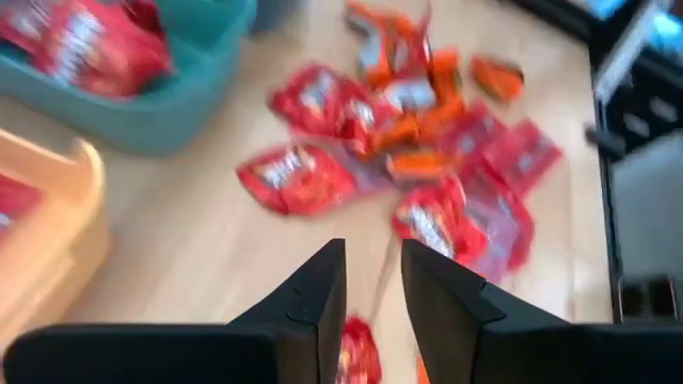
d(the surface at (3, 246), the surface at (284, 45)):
269 mm
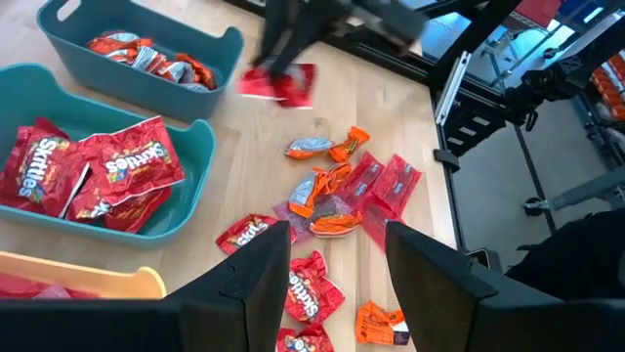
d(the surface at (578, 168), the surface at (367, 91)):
2816 mm
